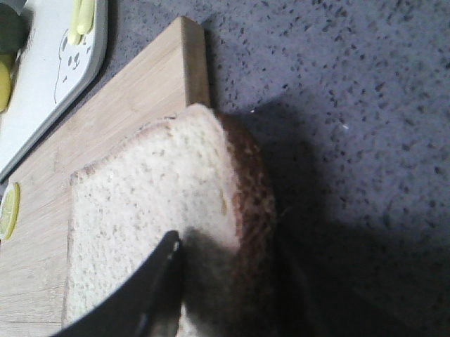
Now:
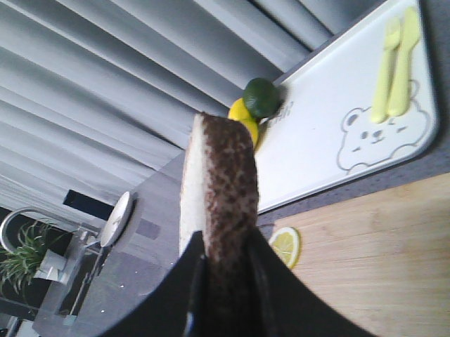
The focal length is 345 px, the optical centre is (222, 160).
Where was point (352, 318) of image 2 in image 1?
[38, 272]
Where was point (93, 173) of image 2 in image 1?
out of view
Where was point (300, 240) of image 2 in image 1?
[19, 195]
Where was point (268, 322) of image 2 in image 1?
on the gripper
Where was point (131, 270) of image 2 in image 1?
out of view
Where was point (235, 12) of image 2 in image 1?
out of view
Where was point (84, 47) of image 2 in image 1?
out of view
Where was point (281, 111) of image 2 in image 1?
[28, 41]
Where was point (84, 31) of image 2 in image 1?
out of view
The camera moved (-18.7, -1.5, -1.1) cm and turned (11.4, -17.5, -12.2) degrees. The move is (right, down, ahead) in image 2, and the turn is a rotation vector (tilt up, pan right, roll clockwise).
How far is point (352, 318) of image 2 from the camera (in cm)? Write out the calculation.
Same point in image 1: (38, 272)
Lens distortion: small
Corrected for the turn = (38, 272) rotated by (-11.4, 17.5, 12.2) degrees = (124, 305)
Parallax in x = 124 - 352 = -228 px
Pixels from centre = 124 - 222 = -98 px
Depth = (focal length * move right - pixels from centre * move ahead) / parallax = (345 * (-18.7) - (-98) * (-1.1)) / (-228) = (-6451.5 - 107.8) / (-228) = -6559.3 / (-228) = 28.8 cm
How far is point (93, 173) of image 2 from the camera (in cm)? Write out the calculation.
Same point in image 1: out of view, so can't triangulate
Depth: about 129.6 cm
